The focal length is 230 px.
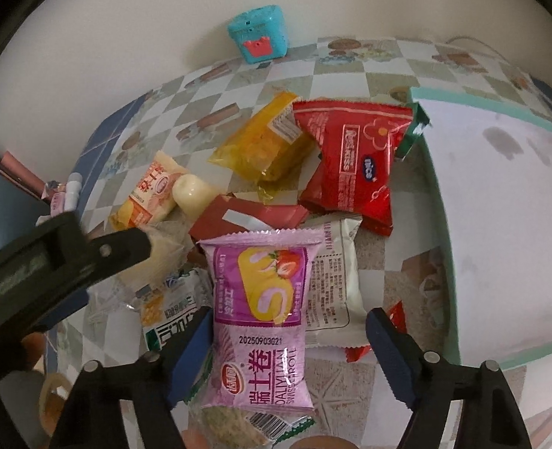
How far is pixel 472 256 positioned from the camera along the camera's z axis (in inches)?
4.62

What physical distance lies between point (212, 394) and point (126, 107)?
2.196 ft

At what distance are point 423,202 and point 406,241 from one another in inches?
1.42

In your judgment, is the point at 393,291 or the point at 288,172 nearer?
the point at 393,291

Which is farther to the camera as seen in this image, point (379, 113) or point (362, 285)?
point (362, 285)

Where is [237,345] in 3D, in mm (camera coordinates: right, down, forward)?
(-18, 54, 93)

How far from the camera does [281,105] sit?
16.7 cm

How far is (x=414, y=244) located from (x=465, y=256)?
41 millimetres

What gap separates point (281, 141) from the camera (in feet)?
0.536

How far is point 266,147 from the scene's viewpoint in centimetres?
16.3

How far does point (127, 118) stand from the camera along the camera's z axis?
41.8 cm

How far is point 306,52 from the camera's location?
296 millimetres

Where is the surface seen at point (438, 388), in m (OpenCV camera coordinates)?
(0.050, 0.049, 0.044)

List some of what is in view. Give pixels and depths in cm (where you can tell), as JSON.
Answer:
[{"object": "grainy snack", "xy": [232, 429], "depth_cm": 10.2}, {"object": "clear bun packet", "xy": [160, 259]}, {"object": "pink roll packet", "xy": [262, 320], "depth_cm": 9.7}]

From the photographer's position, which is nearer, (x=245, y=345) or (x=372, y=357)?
(x=245, y=345)

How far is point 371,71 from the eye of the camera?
0.763 feet

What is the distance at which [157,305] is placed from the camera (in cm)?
14.9

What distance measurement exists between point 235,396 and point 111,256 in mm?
87
